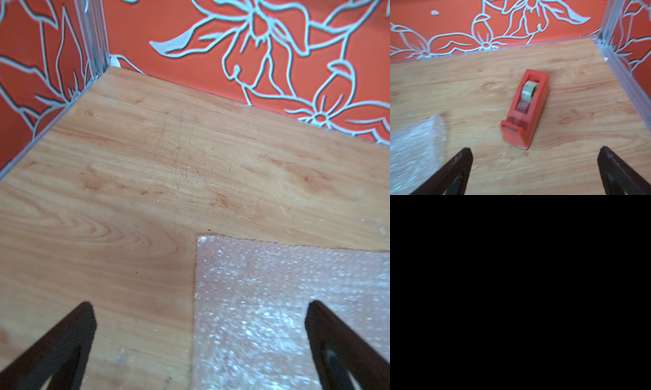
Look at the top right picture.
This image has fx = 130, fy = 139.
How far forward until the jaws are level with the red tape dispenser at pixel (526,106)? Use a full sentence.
Ignoring sideways offset, the red tape dispenser at pixel (526,106) is ahead of the fingertips along the approach axis by 15.8 cm.
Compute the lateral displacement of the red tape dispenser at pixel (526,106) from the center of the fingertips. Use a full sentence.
The horizontal offset in the image from the tool tip to the red tape dispenser at pixel (526,106) is 2.1 cm to the left.
